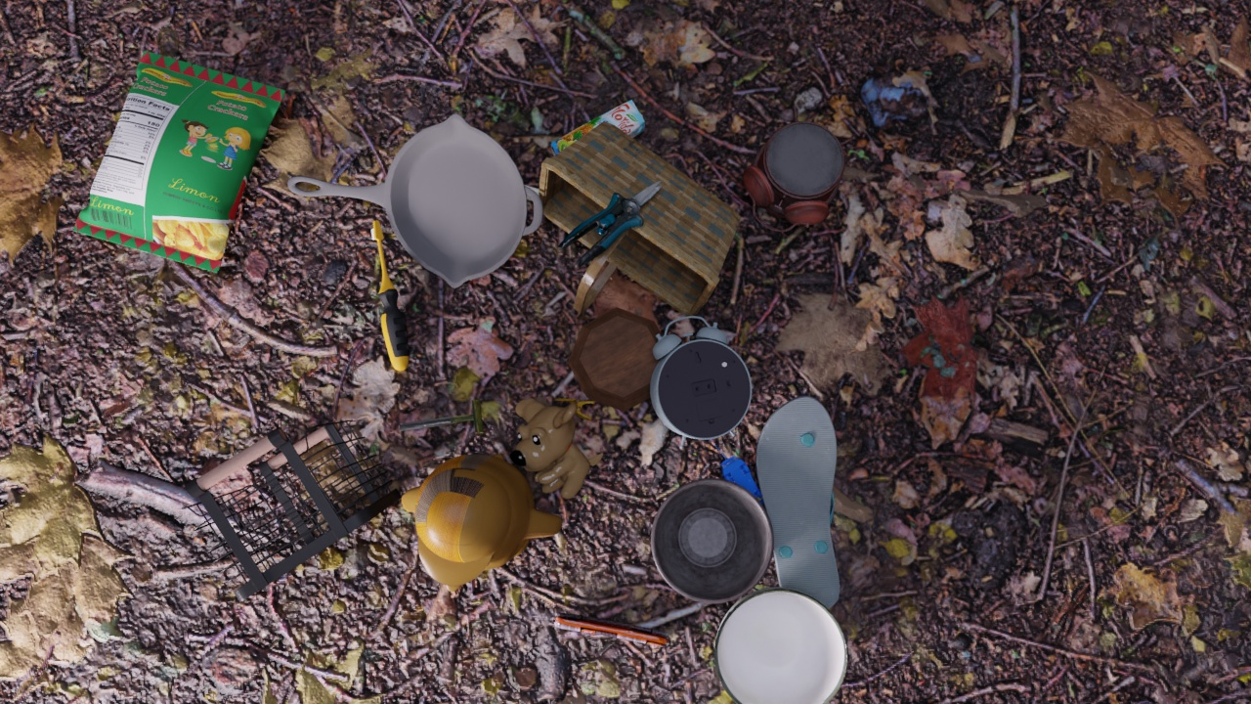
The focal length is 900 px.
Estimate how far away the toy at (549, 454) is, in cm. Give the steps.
Opposite edges: (565, 402), (564, 499)
True size: about 11.8 cm
Size in the image = sqrt((565 - 564)^2 + (499 - 402)^2) = 97 px
Distance = focal length * true size / size in the image = 900 * 11.8 / 97 = 109.5 cm
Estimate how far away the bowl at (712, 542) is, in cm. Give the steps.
Opposite edges: (711, 479), (711, 603)
True size: about 15.1 cm
Size in the image = 603 - 479 = 124 px
Distance = focal length * true size / size in the image = 900 * 15.1 / 124 = 109.6 cm
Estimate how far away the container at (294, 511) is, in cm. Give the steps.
Opposite edges: (219, 540), (366, 446)
True size: about 19.9 cm
Size in the image = sqrt((366 - 219)^2 + (540 - 446)^2) = 174 px
Distance = focal length * true size / size in the image = 900 * 19.9 / 174 = 102.9 cm
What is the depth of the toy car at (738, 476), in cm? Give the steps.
Opposite edges: (715, 444), (760, 501)
True size: about 9.1 cm
Size in the image = sqrt((760 - 715)^2 + (501 - 444)^2) = 73 px
Distance = focal length * true size / size in the image = 900 * 9.1 / 73 = 112.2 cm
